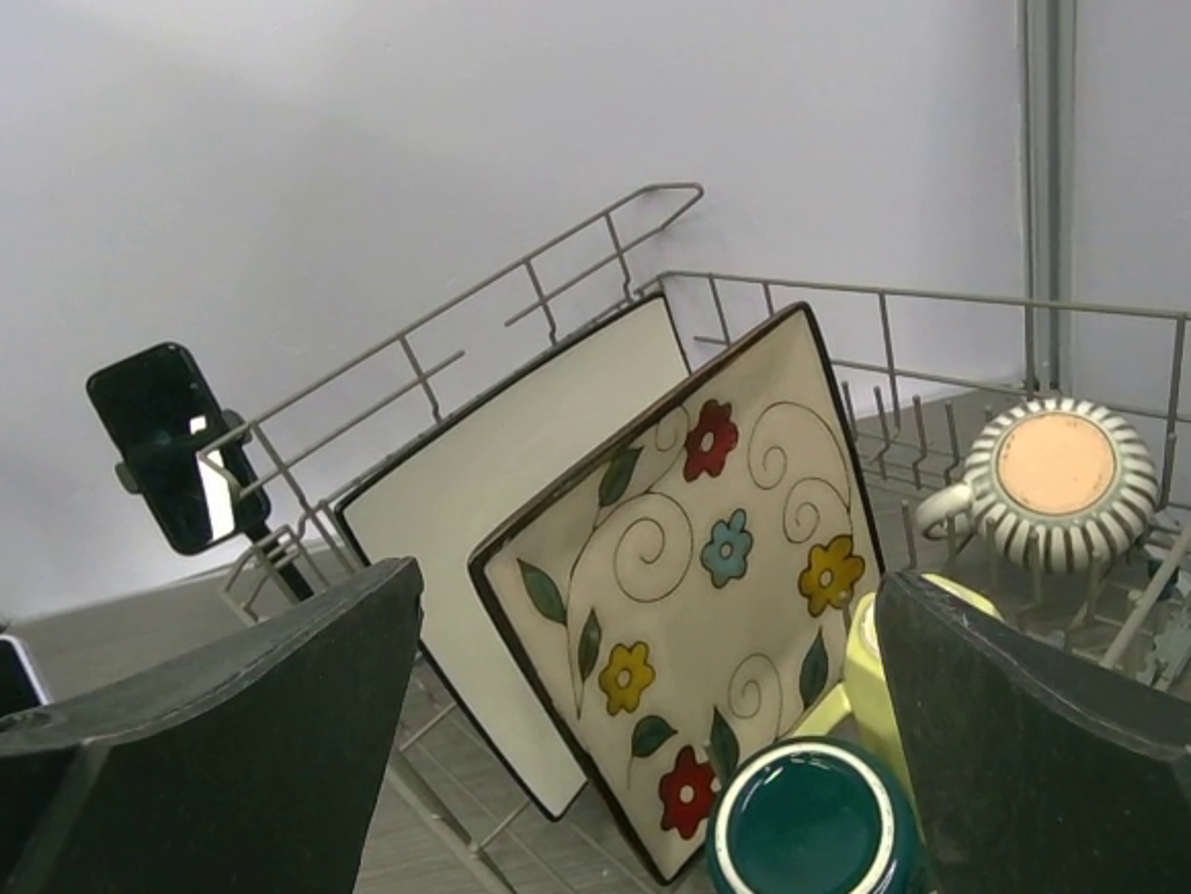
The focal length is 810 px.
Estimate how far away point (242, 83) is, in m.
0.63
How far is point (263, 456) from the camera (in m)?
0.83
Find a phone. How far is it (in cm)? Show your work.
Position in the image: (152, 398)
Edges: (130, 356), (227, 537)
Span in pixels = sqrt((227 - 130)^2 + (537 - 356)^2) = 205 px
Physical span ≈ 14.6 cm
Distance = focal length * physical span / span in pixels = 810 * 14.6 / 205 = 57.7 cm
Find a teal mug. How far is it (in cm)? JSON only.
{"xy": [816, 862], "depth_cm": 29.2}
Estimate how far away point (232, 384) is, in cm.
77.7
